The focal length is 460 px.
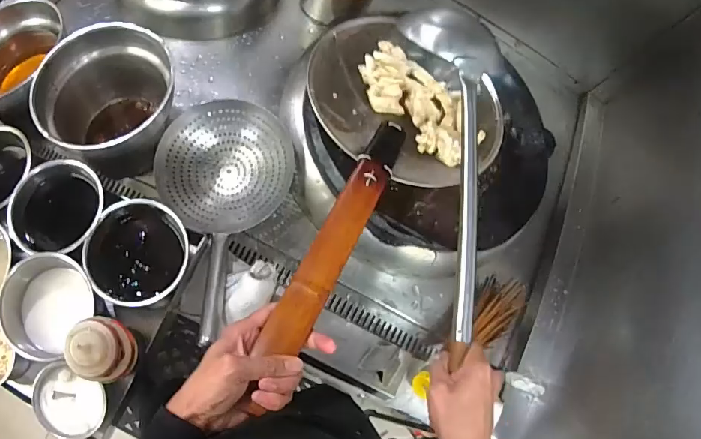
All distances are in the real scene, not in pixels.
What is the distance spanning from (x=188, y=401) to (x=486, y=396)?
0.290 metres

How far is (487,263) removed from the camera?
912mm

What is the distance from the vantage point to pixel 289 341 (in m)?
0.431

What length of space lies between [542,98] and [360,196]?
800 millimetres

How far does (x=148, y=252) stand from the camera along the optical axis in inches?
26.04

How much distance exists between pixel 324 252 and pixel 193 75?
0.594 meters

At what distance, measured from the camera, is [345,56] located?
2.232ft

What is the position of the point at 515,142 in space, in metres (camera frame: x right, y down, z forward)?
(0.322, -0.157, 0.852)

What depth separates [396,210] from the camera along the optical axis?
754mm

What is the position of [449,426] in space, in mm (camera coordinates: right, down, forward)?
(103, 196, 412)

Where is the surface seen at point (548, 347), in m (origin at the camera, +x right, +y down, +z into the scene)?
(0.407, 0.238, 0.845)

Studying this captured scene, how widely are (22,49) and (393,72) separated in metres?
0.714

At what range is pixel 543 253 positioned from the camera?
3.106 feet

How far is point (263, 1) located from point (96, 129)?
45.3 centimetres

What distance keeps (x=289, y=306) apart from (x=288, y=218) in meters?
0.420

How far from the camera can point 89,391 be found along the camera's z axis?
573mm

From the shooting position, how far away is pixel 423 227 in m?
0.762

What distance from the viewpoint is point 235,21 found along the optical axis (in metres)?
0.925
